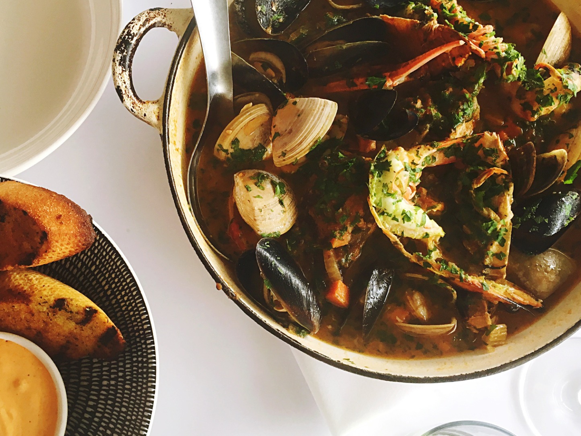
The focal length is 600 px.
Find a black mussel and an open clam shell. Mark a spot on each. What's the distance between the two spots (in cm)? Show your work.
Black mussel: at (289, 283), depth ≈ 37.4 cm
Open clam shell: at (300, 128), depth ≈ 38.2 cm
Difference across the image ≈ 9.9 cm
Depth difference = 38.2 - 37.4 = 0.8 cm
Distance = √(difference across the image² + depth difference²) = √(9.9² + 0.8²) = 9.9 cm
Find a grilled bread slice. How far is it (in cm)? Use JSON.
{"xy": [41, 313], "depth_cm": 34.8}
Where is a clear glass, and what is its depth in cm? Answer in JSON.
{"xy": [467, 429], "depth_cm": 47.8}
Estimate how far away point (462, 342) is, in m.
0.409
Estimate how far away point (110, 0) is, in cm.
42.7
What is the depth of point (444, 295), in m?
0.406
